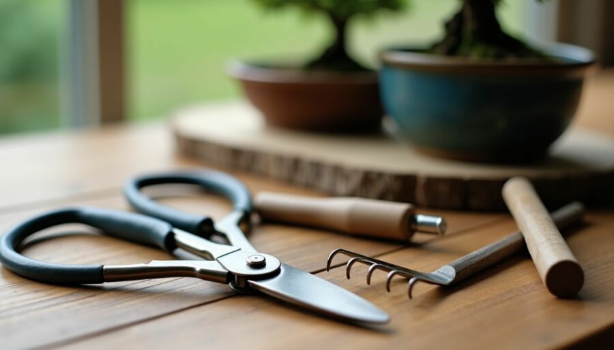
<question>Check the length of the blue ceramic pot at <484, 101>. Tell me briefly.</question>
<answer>It measures roughly 14.0 cm.</answer>
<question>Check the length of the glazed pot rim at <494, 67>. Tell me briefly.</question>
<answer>It measures roughly 15.3 cm.</answer>
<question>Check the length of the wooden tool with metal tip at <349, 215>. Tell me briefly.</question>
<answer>It measures roughly 12.3 cm.</answer>
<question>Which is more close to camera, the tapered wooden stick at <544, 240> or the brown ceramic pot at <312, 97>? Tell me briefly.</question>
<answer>The tapered wooden stick is closest.</answer>
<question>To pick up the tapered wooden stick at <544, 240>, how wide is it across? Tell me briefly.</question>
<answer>1.9 cm, roughly.</answer>
